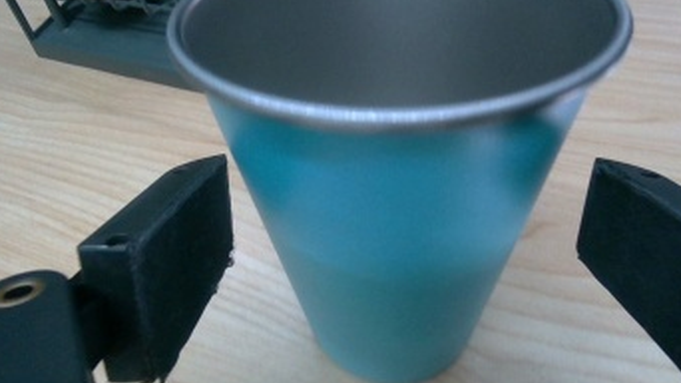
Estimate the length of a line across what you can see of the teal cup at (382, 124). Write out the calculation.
True span: about 7.8 cm
Edges: (173, 11), (532, 205)
Apparent span = sqrt((532 - 173)^2 + (205 - 11)^2) = 408 px
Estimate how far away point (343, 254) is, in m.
0.085
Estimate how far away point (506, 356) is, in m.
0.142
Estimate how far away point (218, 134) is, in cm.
24.2
